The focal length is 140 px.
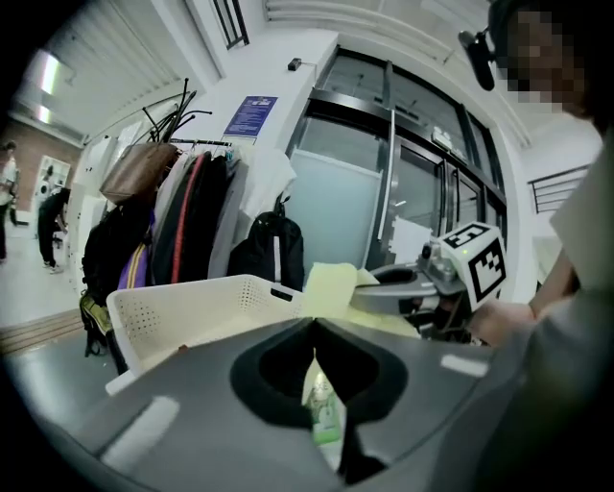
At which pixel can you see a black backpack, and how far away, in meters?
(272,253), 0.643 meters

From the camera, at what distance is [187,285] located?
0.743ft

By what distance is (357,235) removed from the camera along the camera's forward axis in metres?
1.236

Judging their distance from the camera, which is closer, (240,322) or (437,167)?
(240,322)

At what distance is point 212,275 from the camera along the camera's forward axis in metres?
0.546

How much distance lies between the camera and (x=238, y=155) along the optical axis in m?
0.690

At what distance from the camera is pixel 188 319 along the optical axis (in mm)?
226

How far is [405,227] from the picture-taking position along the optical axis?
1212mm

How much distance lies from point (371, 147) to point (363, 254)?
1147 mm

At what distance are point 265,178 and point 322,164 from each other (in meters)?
0.759

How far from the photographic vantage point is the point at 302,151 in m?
1.229

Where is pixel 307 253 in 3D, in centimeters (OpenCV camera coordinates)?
(-3.4, 6.8, 122.9)

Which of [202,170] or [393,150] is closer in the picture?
[202,170]

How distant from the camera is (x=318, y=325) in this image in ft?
0.319

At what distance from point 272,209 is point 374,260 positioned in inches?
35.15

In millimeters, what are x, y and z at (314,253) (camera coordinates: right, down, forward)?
(24, 68, 1230)

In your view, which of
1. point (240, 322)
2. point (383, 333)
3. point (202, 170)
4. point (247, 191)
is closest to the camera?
point (383, 333)

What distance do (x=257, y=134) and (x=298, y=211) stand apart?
68.9 centimetres
